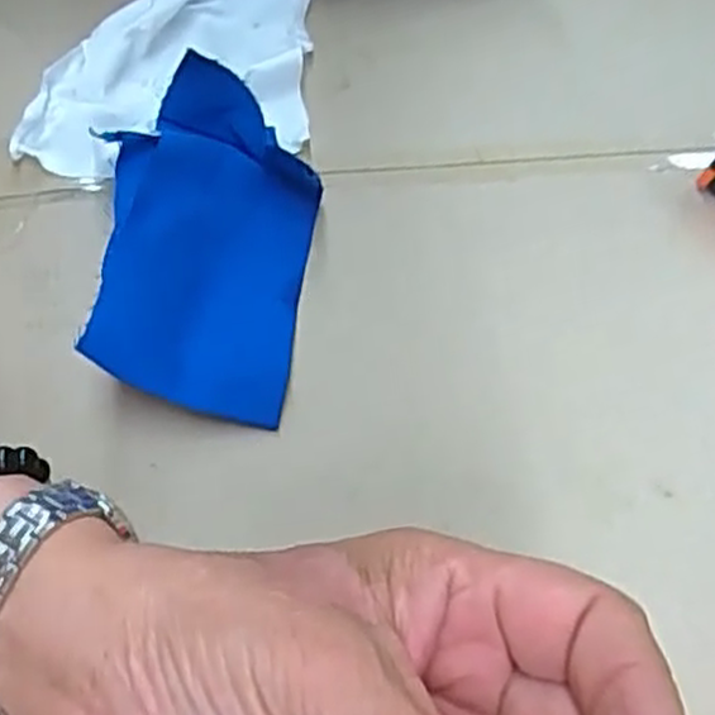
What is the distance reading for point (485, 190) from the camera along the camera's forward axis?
36.2 cm

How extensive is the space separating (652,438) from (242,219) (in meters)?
0.151

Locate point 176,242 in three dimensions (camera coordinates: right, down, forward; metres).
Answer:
(-0.060, -0.038, 0.297)

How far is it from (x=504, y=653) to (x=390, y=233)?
0.178 meters

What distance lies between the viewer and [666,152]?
379mm

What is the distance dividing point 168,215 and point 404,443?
0.106 meters

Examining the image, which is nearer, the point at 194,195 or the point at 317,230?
the point at 194,195

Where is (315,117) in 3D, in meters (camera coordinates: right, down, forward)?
(-0.018, -0.099, 0.376)

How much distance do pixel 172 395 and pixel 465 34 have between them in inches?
8.62

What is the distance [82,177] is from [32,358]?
0.261 feet

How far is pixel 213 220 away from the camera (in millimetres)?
309

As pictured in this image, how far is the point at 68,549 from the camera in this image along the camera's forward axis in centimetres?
21.4

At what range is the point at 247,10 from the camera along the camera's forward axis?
0.393 metres

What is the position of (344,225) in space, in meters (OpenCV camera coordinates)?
(-0.006, -0.049, 0.346)

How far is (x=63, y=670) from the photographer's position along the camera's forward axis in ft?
0.653

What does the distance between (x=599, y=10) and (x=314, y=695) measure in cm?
32.9

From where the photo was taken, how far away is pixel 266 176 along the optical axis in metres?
0.328

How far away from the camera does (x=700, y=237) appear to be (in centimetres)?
36.2

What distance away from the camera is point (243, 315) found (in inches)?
12.08
